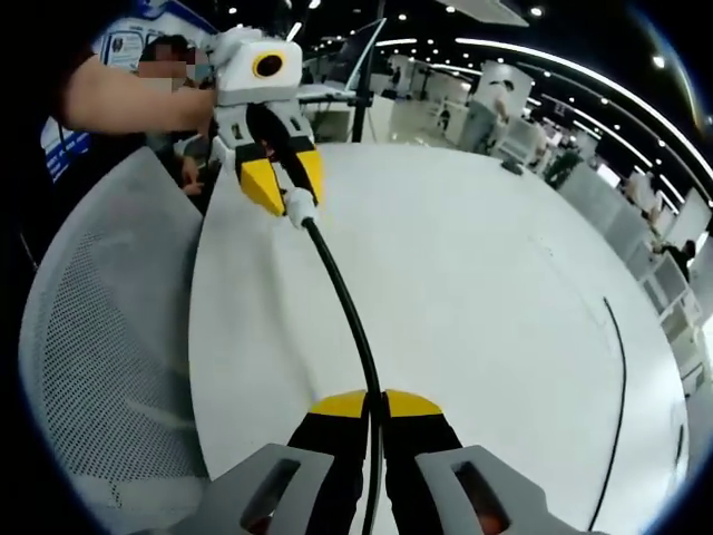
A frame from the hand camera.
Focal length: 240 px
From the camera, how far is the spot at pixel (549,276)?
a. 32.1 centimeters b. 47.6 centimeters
a. 32.1 centimeters
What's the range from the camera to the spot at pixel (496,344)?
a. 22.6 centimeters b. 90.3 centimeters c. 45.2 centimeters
a. 22.6 centimeters
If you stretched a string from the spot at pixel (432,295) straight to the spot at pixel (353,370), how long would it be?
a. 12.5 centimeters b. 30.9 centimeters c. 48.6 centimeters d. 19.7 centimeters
a. 12.5 centimeters
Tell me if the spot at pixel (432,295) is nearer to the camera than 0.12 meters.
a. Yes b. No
b. No
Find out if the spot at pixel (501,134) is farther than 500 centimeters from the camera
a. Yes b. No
b. No
